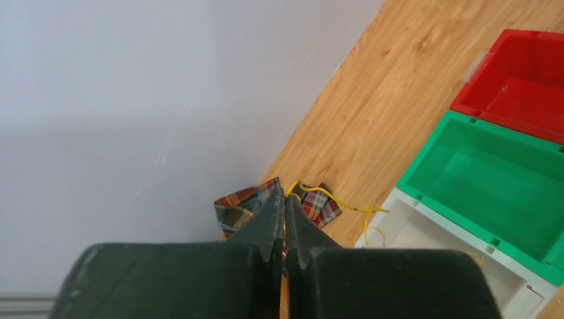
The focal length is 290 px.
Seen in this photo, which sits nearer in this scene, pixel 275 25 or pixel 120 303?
pixel 120 303

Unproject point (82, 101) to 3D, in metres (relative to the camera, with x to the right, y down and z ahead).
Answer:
(-0.294, -0.088, 0.407)

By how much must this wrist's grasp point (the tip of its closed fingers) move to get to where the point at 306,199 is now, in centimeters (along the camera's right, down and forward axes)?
(3.7, 5.2, 39.9)

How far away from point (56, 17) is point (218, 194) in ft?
1.29

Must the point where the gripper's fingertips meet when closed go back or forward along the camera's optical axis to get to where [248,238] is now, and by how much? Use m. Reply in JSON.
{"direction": "back", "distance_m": 0.064}

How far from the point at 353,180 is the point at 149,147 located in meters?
0.36

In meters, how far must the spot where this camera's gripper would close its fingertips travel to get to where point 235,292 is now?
0.12

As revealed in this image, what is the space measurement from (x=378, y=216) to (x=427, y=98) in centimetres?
23.1

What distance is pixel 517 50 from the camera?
359 millimetres

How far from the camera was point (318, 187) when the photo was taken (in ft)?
1.79

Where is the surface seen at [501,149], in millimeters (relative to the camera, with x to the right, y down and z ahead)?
(266, -16, 351)

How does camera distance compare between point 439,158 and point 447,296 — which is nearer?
point 447,296

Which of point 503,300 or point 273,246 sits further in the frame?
point 503,300

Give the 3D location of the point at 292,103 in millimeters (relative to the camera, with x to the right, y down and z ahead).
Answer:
(13, -126, 612)

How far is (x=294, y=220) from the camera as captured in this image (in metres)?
0.10

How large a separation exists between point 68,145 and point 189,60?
0.22 meters

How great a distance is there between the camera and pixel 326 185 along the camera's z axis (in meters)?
0.55

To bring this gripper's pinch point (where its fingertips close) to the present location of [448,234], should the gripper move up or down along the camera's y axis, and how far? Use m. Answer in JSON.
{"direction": "down", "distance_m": 0.079}

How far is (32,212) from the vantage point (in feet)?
1.45

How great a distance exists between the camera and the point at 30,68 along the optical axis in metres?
0.36

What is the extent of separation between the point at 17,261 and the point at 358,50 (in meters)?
0.73

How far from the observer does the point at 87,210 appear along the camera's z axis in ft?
1.59

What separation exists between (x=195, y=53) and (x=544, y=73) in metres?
0.49

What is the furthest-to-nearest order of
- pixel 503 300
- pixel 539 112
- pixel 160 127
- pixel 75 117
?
pixel 160 127 → pixel 75 117 → pixel 539 112 → pixel 503 300

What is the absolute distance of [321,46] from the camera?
58.0cm

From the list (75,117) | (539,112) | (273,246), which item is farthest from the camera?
(75,117)

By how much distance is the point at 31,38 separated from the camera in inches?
13.76
